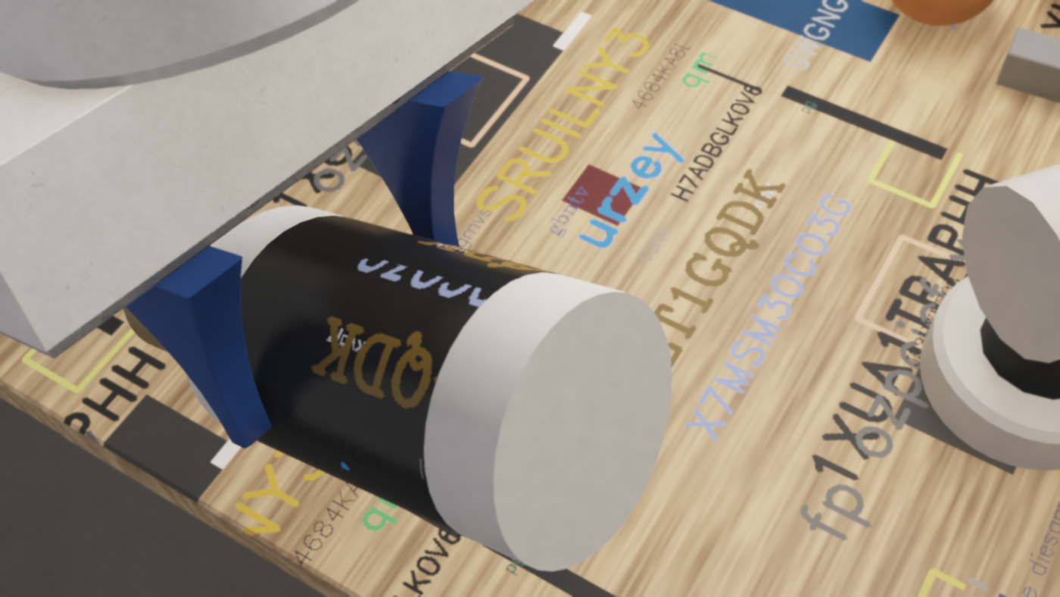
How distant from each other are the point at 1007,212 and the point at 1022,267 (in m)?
0.024

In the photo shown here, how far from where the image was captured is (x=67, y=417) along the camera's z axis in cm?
64.1

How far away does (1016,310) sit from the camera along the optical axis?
0.545m

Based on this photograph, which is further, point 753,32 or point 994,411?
point 753,32

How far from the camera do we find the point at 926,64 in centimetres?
76.8

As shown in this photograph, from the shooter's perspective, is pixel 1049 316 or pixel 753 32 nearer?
pixel 1049 316

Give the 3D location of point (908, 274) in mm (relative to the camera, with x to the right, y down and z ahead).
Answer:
(205, -13, 679)

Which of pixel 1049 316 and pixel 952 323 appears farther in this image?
pixel 952 323

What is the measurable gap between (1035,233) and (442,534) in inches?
11.76

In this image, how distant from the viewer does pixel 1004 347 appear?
58.9 centimetres

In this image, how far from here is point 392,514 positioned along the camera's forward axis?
0.606m

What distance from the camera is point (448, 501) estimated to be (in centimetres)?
20.2

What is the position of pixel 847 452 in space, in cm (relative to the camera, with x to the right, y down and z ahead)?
(15.7, 7.6, 62.0)

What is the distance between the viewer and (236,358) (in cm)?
21.5

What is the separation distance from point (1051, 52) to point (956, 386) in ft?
0.821

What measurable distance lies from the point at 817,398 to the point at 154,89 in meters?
0.507

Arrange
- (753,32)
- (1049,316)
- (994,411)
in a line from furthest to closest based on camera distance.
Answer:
(753,32)
(994,411)
(1049,316)

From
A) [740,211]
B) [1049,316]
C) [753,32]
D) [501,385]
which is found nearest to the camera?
[501,385]

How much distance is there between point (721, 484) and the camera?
611 millimetres

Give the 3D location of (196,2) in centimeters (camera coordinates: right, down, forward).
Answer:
(-4.4, -3.9, 16.6)

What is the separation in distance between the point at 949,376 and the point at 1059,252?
0.118 m

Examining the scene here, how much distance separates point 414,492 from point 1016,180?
1.324ft

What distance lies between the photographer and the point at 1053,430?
58.5 cm
